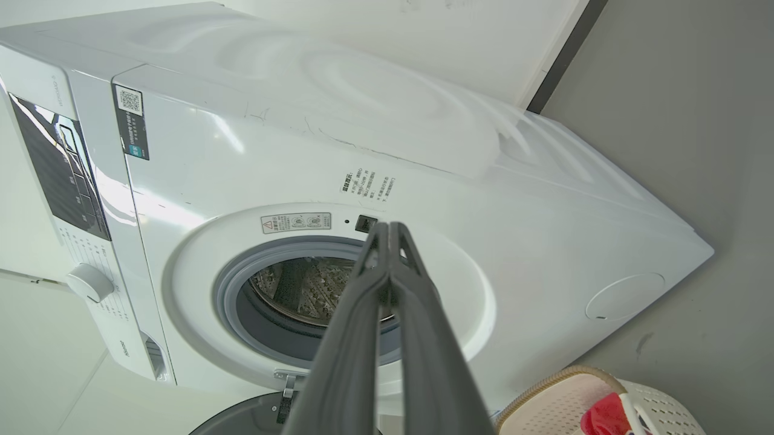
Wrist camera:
object width the dial = 54 mm.
farther item, the dial vs the control panel = The dial.
